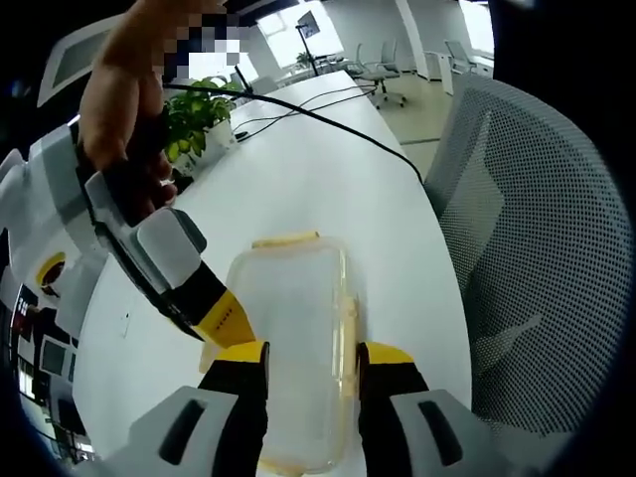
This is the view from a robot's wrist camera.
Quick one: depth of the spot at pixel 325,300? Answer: Around 0.208 metres.
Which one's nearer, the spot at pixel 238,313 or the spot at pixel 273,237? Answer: The spot at pixel 238,313.
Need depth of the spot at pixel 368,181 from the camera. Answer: Around 0.305 metres.
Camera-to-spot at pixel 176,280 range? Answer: Around 0.064 metres.
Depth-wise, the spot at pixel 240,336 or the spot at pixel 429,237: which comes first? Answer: The spot at pixel 240,336.
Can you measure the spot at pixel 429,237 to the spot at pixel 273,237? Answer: Around 0.205 metres.
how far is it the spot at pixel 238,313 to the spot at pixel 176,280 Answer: Around 0.037 metres.
